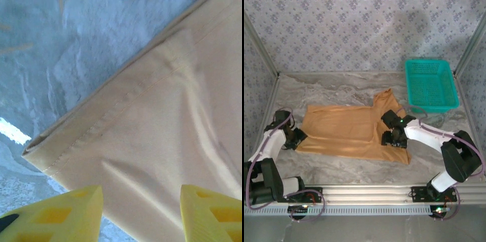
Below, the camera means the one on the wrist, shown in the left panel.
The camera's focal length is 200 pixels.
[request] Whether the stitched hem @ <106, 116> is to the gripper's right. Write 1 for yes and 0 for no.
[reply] 0
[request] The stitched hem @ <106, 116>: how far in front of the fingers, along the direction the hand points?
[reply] 40 mm from the fingertips.
